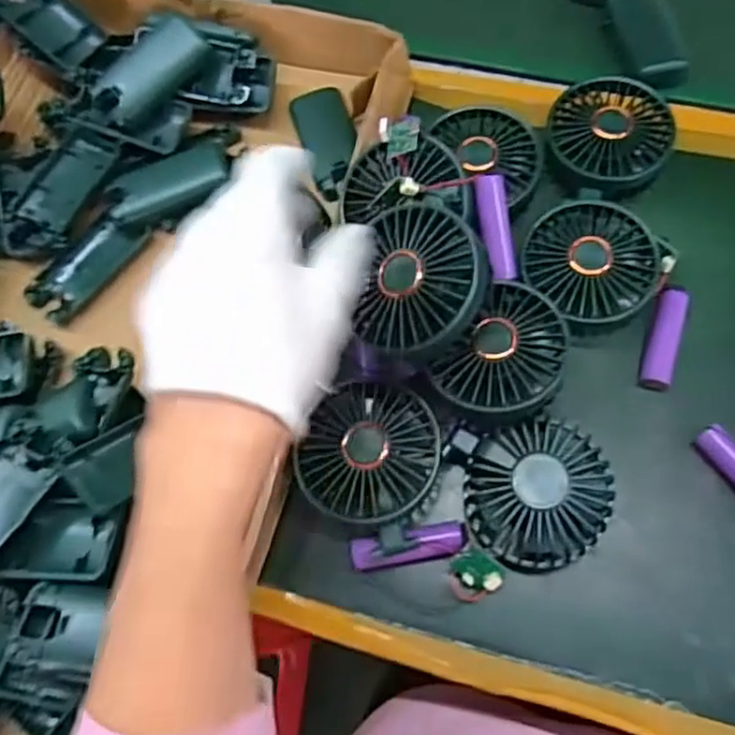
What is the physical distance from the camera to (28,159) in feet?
1.76

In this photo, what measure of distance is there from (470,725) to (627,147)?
40.9 centimetres

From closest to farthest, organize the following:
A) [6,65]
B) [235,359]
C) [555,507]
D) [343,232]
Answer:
[235,359]
[343,232]
[555,507]
[6,65]

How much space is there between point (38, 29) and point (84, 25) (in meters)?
0.03

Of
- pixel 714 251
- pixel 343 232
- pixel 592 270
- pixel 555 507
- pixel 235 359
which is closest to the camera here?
pixel 235 359

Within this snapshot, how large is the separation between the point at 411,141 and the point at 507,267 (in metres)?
0.10

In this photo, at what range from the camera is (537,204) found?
19.62 inches

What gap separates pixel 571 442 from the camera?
40.8 centimetres

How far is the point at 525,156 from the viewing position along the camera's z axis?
479 millimetres

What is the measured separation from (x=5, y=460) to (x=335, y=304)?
0.833 ft

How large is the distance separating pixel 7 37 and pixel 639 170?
47.3 cm

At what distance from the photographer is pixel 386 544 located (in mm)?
413

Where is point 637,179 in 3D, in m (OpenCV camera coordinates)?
(0.184, -0.128, 0.459)

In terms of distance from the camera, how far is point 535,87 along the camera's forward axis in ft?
1.79

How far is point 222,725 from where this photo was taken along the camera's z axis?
30.7 centimetres

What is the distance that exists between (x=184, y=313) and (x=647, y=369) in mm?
297

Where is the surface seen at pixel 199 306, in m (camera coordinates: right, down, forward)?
(-0.068, -0.025, 0.288)

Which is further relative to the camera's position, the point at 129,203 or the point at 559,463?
the point at 129,203

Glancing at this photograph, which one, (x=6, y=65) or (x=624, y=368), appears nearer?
(x=624, y=368)

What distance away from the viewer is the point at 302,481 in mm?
418

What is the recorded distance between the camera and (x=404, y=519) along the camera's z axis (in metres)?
0.45

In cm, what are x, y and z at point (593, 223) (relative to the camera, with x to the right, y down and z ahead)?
(15.6, -10.0, 46.9)
